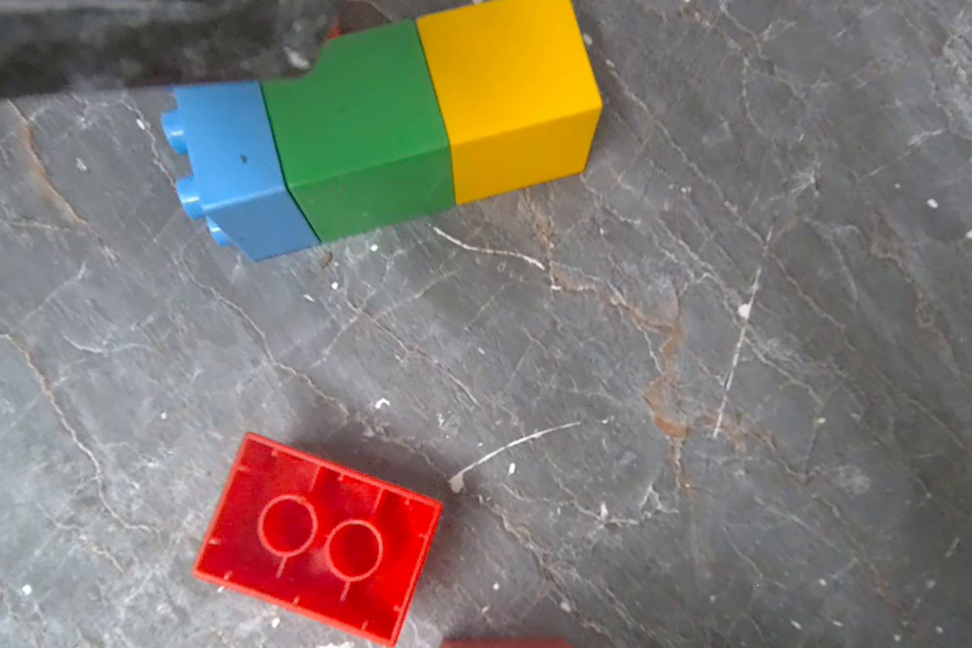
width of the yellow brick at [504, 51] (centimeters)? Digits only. 3.7
